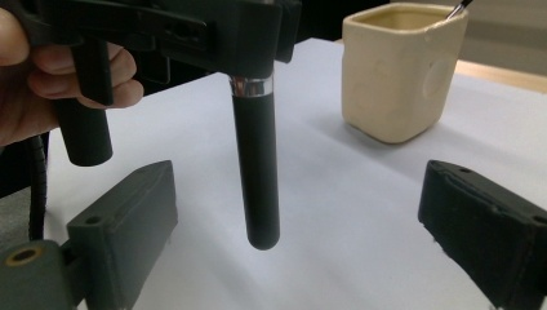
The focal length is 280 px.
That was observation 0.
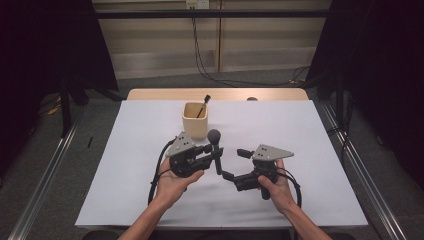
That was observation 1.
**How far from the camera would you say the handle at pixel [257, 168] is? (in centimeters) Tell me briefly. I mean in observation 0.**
About 11.4 cm.

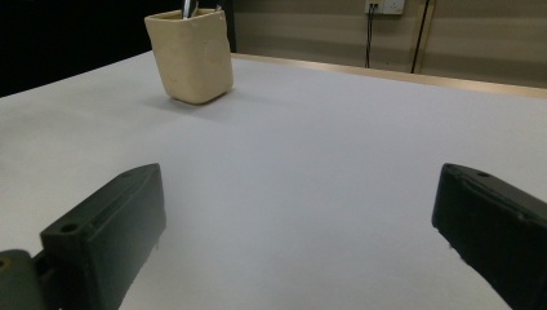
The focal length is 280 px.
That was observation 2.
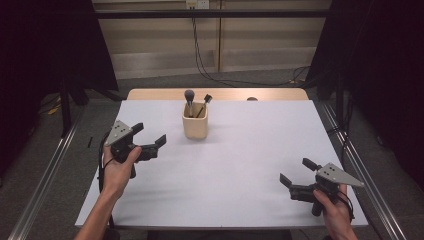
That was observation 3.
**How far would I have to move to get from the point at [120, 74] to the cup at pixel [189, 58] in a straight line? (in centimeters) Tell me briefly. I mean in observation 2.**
That's roughly 26.9 cm.

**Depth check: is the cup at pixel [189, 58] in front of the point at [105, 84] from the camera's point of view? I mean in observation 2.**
Yes.

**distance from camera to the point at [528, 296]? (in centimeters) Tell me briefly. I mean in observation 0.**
6.3 cm.

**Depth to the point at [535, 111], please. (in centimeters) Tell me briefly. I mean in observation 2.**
I'd estimate 30.6 cm.

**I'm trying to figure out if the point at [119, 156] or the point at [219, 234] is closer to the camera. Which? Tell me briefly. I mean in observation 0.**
The point at [219, 234] is nearer the lens.

